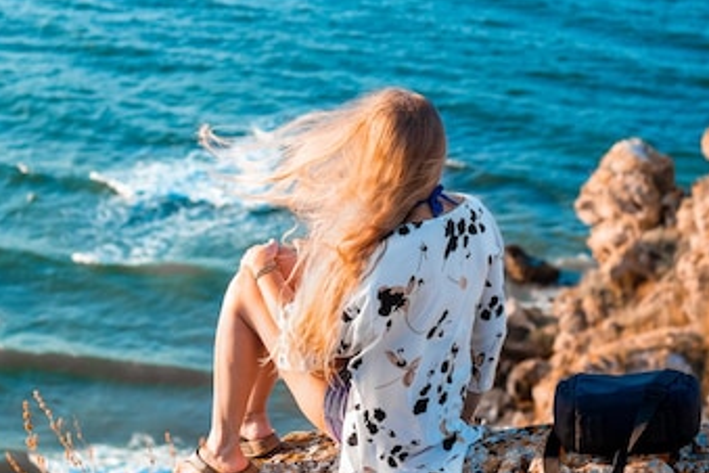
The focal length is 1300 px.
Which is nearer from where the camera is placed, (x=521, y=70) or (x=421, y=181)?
(x=421, y=181)

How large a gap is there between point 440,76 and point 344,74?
6.59 feet

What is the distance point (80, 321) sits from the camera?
64.0 ft

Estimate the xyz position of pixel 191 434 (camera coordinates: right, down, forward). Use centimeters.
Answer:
(-213, 257, 1711)

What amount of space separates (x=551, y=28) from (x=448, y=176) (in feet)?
22.4

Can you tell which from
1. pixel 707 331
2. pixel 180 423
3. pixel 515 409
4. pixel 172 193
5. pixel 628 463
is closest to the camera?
pixel 628 463

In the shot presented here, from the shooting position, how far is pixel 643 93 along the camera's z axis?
1036 inches

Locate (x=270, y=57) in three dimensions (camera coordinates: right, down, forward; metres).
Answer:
(-1.77, -3.79, 27.33)

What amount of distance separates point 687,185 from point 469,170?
3910mm

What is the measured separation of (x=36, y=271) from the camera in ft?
67.4

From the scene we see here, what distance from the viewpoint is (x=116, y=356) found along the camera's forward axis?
18.6 metres

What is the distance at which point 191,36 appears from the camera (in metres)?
27.8

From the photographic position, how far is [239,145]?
18.0ft

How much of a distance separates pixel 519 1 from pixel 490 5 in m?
0.70

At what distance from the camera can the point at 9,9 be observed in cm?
2864

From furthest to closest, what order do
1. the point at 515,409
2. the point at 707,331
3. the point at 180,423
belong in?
1. the point at 180,423
2. the point at 515,409
3. the point at 707,331

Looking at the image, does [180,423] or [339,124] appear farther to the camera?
[180,423]

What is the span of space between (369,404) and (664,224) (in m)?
12.7

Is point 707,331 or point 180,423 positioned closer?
point 707,331

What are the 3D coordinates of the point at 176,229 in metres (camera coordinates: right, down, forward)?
(-2.99, -0.13, 21.83)

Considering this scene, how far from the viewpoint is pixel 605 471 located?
476 cm

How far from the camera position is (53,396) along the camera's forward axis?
58.3ft

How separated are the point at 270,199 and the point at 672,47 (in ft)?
80.7
